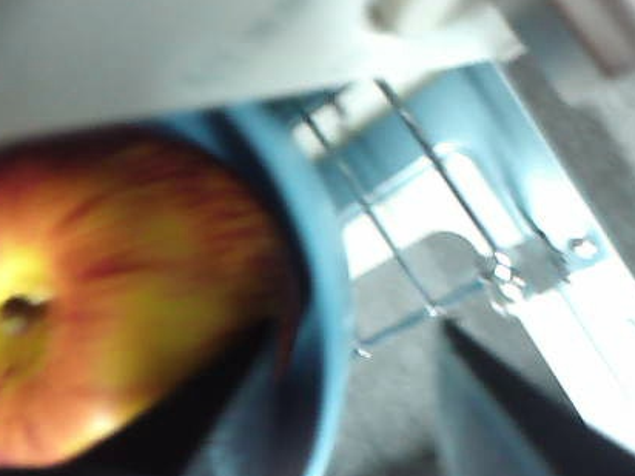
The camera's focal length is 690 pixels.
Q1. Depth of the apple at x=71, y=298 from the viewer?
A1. 12 centimeters.

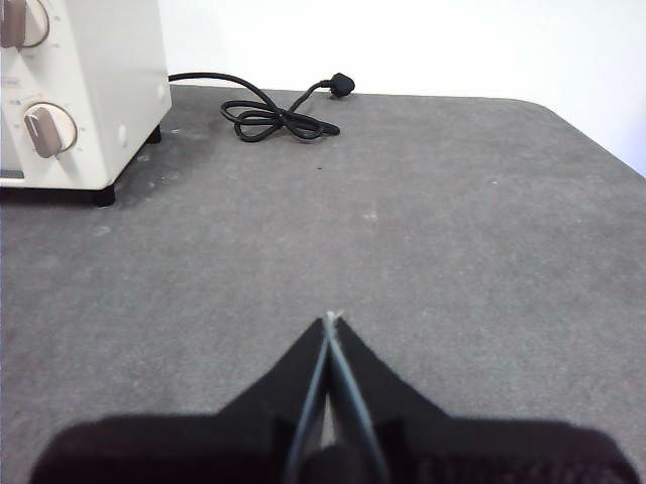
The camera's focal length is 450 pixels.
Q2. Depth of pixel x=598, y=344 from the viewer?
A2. 30 centimeters.

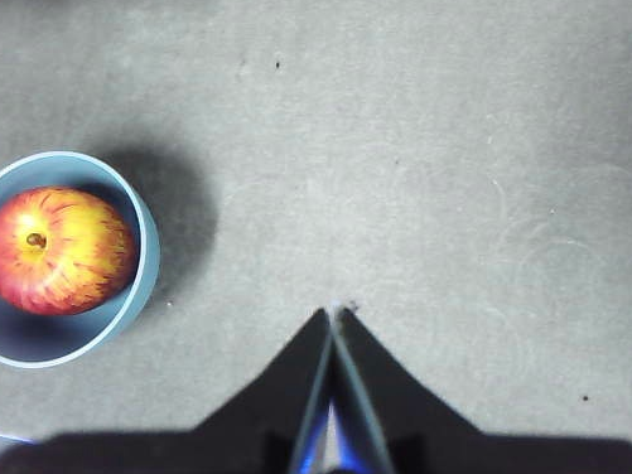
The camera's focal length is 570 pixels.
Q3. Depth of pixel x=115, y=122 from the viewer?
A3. 39 centimeters.

